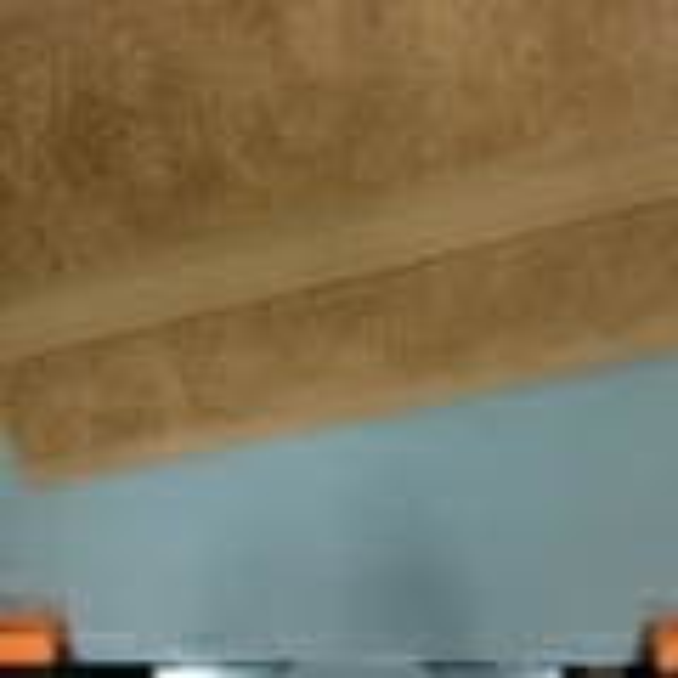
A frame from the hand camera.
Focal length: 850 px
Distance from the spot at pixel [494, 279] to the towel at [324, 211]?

67 millimeters.

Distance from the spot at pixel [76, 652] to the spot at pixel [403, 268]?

235 millimeters.

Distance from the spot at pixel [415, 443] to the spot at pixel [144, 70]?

171 millimeters.

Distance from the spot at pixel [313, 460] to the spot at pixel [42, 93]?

168 millimeters.

